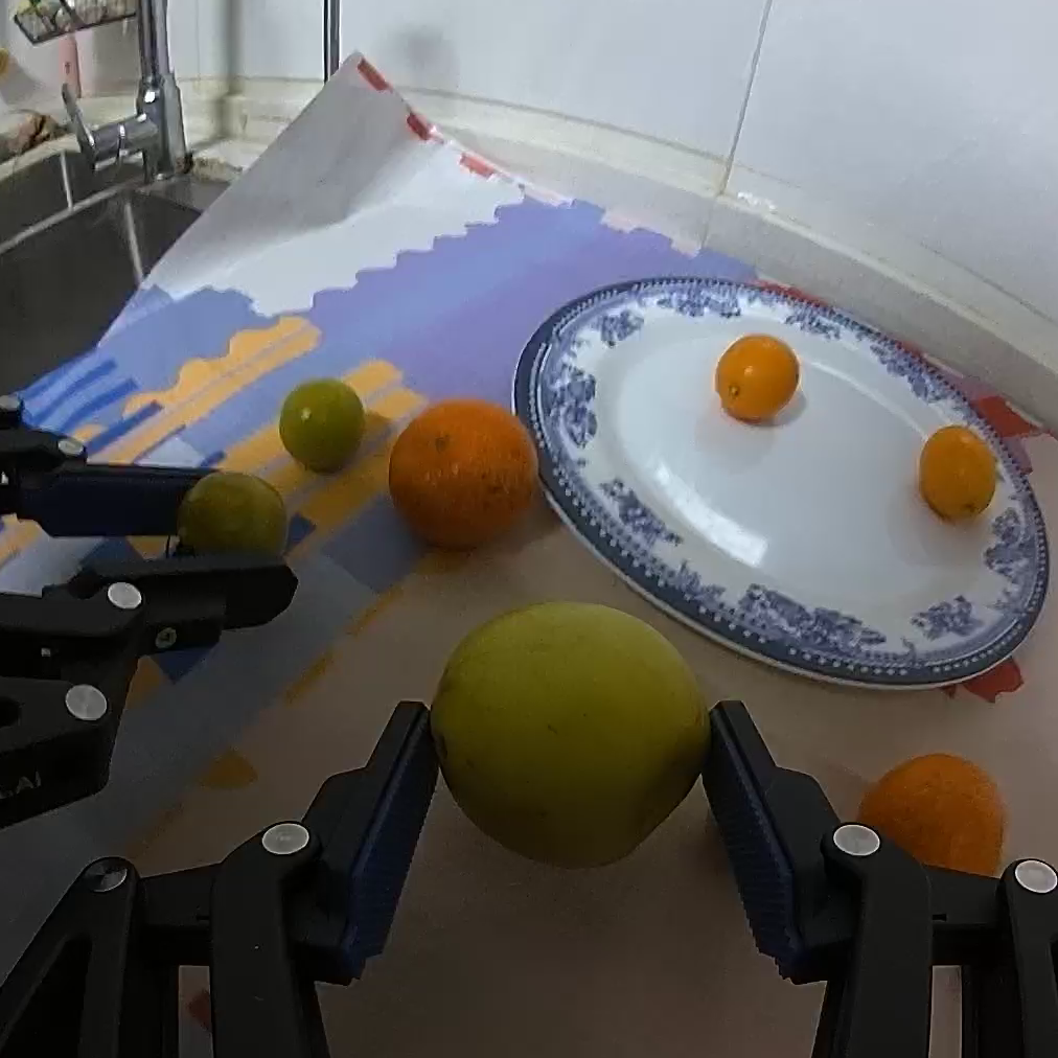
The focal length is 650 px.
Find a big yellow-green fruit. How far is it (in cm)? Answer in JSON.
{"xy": [569, 716], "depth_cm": 9.5}
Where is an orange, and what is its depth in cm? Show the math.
Position in the image: (464, 466)
Edges: (401, 513), (525, 430)
Size in the image = √((525 − 401)² + (513 − 430)²) = 149 px
Real size ≈ 4.0 cm
Depth = focal length × real size / size in the image = 650 × 4.0 / 149 = 17.4 cm
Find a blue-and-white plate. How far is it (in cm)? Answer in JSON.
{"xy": [796, 542], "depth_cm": 20.0}
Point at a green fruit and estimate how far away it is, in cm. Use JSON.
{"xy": [325, 409], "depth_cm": 18.7}
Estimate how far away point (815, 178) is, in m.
0.283
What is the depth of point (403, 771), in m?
0.090
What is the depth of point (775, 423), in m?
0.241
